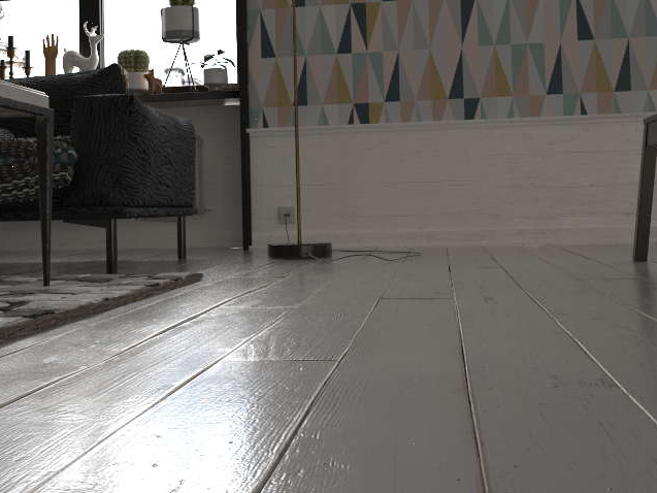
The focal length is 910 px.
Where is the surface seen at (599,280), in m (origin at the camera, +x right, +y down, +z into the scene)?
(0.68, 0.08, 2.37)

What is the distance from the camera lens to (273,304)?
1906mm

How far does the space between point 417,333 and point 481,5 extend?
3.21 m

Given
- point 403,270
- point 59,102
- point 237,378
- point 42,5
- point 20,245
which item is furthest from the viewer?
point 42,5

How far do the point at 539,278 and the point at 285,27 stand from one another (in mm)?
2468

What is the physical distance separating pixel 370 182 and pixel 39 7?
35.8m

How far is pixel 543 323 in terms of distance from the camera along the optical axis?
1.54 m

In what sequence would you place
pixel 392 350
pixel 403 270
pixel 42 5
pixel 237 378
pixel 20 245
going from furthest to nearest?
pixel 42 5 → pixel 20 245 → pixel 403 270 → pixel 392 350 → pixel 237 378

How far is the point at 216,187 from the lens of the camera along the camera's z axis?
481 centimetres

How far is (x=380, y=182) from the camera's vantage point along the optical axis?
4.42m

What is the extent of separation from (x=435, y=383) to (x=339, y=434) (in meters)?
0.25

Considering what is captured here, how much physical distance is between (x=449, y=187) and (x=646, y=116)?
3.08 ft

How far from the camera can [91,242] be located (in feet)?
16.1

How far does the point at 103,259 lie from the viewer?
3.74 meters

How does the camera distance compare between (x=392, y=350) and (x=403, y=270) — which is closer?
(x=392, y=350)

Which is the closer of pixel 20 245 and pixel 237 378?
pixel 237 378

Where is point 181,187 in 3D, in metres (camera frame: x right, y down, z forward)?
(-0.55, -0.22, 3.40)

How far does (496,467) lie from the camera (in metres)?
0.71

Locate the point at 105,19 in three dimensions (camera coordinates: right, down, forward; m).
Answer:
(-9.14, -9.32, 36.32)

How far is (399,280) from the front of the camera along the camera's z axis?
2473 mm

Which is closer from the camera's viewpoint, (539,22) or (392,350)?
(392,350)

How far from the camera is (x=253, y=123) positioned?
14.7ft

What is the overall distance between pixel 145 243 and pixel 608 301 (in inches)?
133
